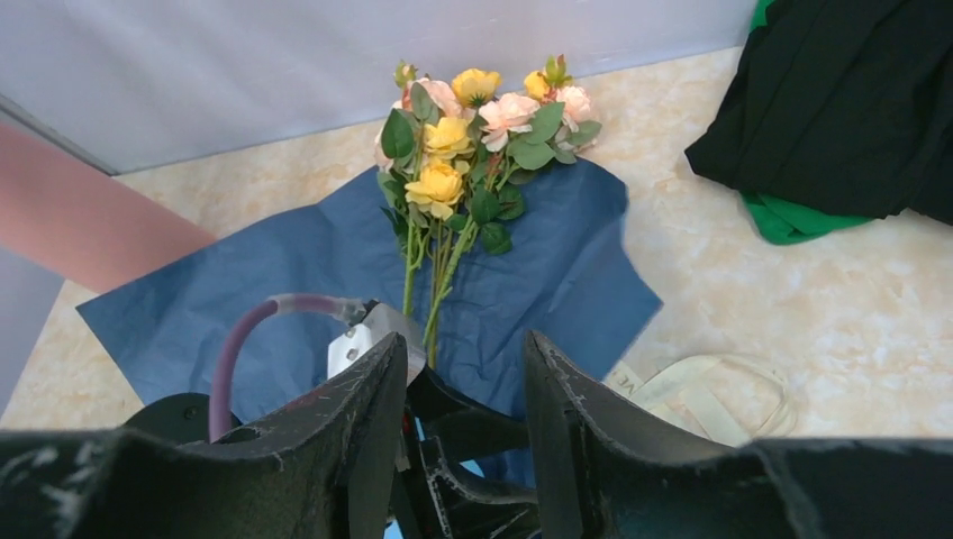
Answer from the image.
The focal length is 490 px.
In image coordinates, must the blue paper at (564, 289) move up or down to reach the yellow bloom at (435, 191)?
Up.

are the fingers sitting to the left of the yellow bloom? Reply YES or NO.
NO.

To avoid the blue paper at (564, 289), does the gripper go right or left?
Left.

